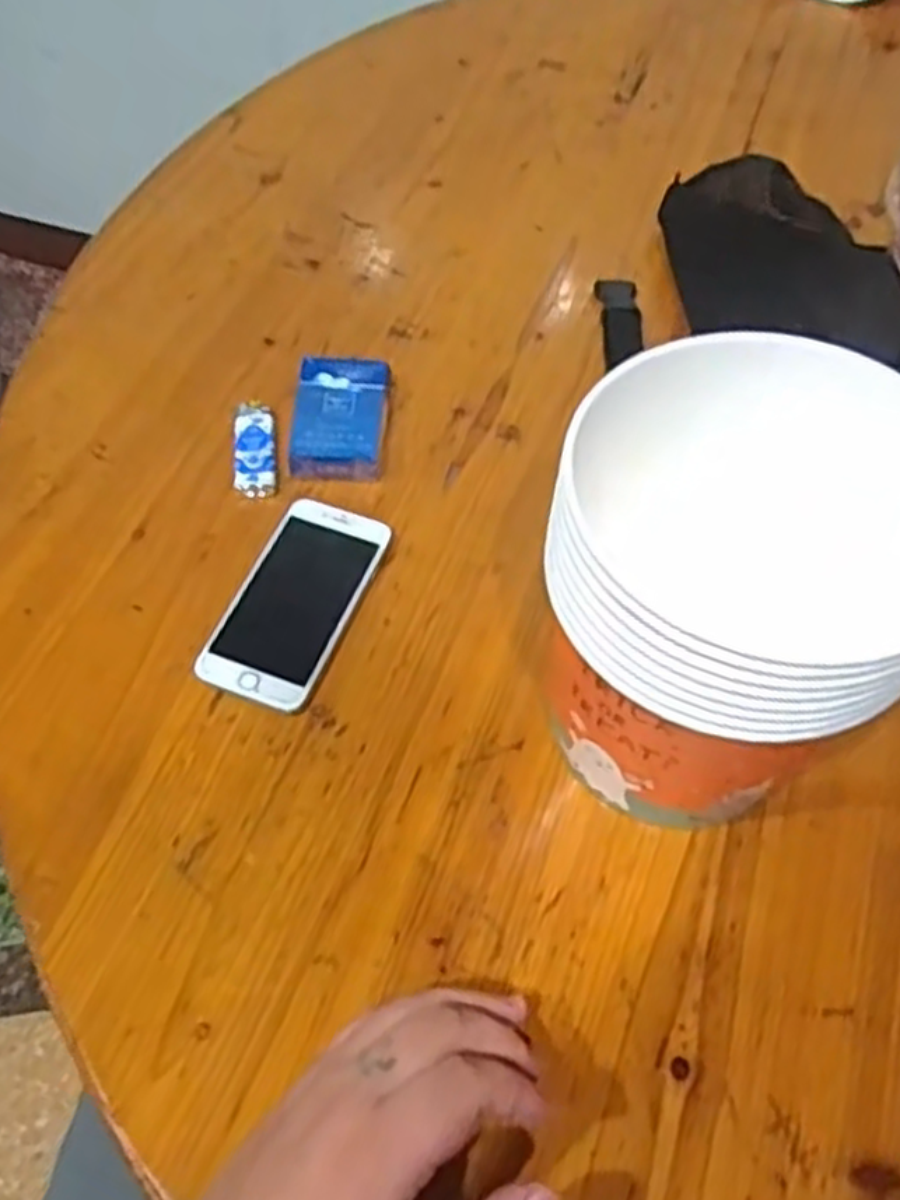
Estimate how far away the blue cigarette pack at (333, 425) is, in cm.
63.9
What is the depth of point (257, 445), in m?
0.62
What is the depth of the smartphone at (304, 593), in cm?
56.6
